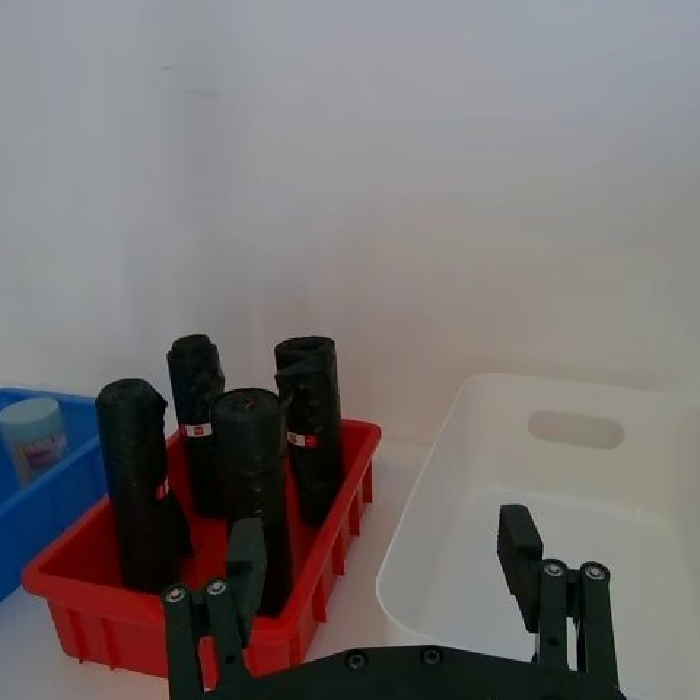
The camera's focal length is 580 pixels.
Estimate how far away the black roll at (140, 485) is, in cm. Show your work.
Physical span ~ 3.7 cm
Endpoints: (108, 491), (167, 481)
Apparent span = sqrt((167 - 108)**2 + (491 - 481)**2) = 60 px
Distance from the camera = focal length * physical span / apparent span = 580 * 3.7 / 60 = 35.8 cm
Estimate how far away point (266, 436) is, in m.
0.34
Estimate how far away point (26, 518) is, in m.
0.43
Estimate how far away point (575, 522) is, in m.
0.48
